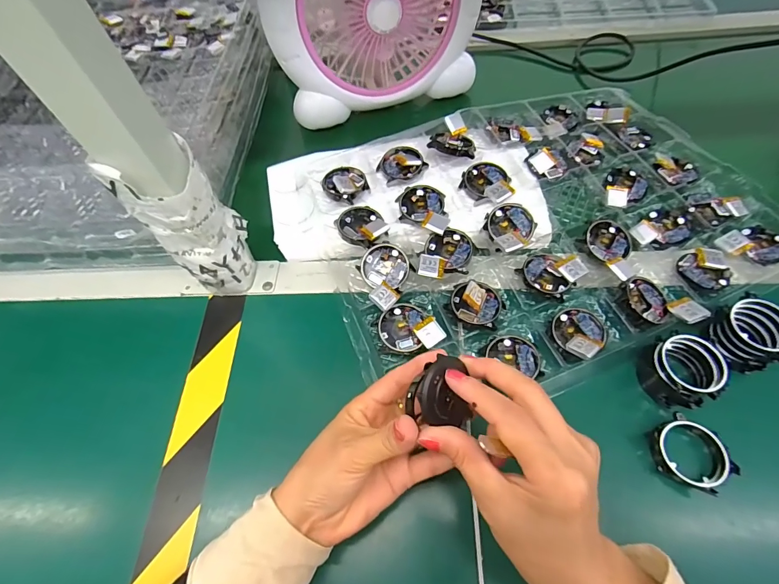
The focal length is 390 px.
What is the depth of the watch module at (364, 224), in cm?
38.3
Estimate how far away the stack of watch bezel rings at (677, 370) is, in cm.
31.5
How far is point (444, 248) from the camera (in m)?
0.36
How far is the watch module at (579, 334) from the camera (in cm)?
33.7
